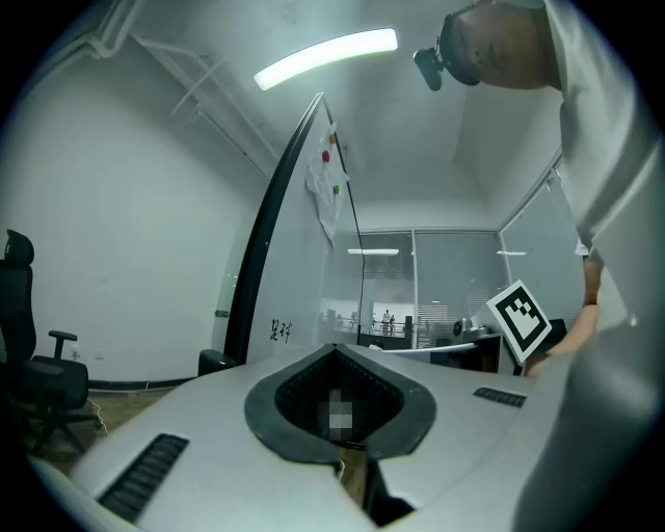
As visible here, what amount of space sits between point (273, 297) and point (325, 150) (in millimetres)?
347

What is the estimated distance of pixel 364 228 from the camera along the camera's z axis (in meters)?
2.20

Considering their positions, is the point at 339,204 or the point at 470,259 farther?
the point at 470,259

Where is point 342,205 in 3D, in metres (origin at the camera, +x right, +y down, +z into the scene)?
(0.034, -0.204, 0.495)

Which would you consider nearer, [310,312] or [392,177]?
[310,312]

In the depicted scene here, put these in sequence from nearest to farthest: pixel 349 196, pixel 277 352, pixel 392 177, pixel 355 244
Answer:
pixel 277 352 → pixel 349 196 → pixel 355 244 → pixel 392 177

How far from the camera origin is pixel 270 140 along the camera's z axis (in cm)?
206.1

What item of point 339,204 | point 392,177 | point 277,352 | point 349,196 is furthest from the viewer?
point 392,177

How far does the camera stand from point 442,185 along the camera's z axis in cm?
199.9

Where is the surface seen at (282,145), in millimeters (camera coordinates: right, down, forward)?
(-833, -2019, 2167)

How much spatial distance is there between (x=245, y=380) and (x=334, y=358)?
0.06 metres

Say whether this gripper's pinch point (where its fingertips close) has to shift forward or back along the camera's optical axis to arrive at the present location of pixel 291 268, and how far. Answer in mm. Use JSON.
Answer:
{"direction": "forward", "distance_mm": 105}

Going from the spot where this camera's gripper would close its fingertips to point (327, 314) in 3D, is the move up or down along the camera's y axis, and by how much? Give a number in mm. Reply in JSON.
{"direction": "down", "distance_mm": 66}

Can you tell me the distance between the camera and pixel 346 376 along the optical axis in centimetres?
8.9

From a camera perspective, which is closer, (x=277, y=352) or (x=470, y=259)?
(x=277, y=352)

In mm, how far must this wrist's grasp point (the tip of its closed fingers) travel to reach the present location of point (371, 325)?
1882

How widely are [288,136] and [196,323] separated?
297.9 cm

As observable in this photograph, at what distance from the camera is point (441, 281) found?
1676mm

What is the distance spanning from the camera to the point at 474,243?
1.65 m

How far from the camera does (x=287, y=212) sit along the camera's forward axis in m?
0.20

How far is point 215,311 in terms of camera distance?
5.984ft

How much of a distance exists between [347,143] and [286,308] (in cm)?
269.4

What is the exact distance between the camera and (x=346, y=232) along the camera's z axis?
57.7cm

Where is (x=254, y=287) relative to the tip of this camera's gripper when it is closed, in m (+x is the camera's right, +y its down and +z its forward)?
(-0.085, -0.033, 0.035)

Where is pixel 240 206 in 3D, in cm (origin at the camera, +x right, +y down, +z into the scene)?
(-146.6, -97.5, 221.5)

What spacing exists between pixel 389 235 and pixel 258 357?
2.16 m

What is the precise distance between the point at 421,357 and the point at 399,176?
288.2cm
